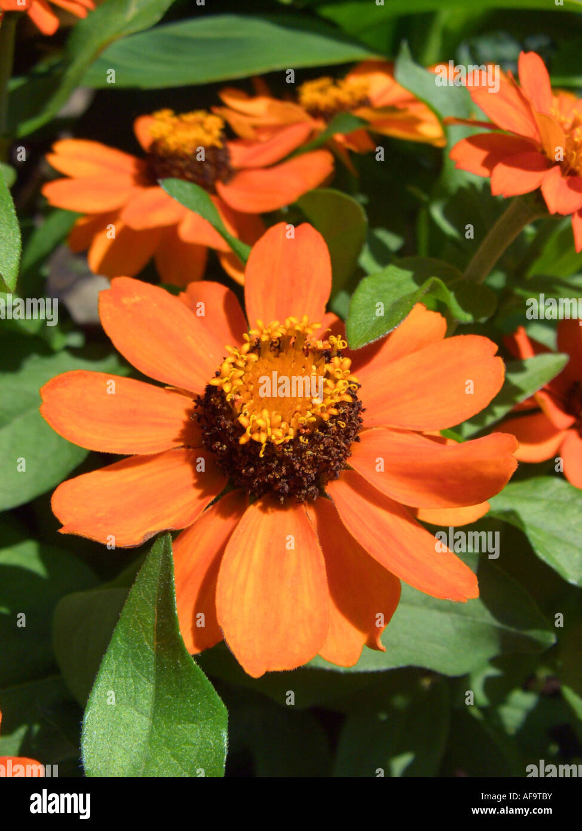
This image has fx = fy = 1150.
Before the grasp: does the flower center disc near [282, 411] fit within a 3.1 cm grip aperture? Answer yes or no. Yes.
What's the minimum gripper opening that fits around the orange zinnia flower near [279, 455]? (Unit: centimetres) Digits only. 5.1
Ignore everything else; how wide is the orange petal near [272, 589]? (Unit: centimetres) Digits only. 1.1
